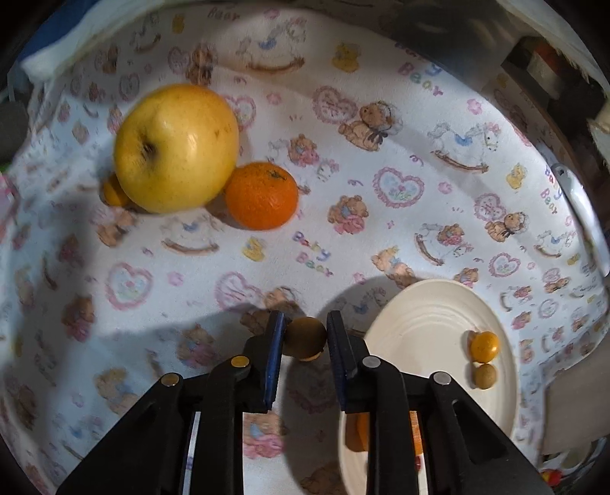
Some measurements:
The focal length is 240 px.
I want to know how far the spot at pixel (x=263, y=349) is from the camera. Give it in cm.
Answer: 8.8
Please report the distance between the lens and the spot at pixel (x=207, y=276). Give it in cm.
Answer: 13.8
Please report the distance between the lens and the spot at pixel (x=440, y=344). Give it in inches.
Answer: 5.9
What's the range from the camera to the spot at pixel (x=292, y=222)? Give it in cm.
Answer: 17.8
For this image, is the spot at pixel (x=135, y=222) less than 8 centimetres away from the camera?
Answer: no
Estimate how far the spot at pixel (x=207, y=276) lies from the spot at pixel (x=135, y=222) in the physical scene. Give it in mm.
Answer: 75
